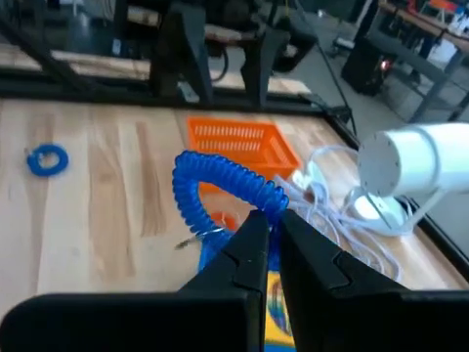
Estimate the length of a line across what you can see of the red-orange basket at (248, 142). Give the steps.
Actual size ≈ 17.9 cm
Opposite edges: (188, 119), (300, 163)
Size in the image = √((300 - 188)² + (163 - 119)²) = 120 px
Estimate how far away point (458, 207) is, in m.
2.30
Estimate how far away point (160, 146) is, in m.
0.50
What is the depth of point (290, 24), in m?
0.30
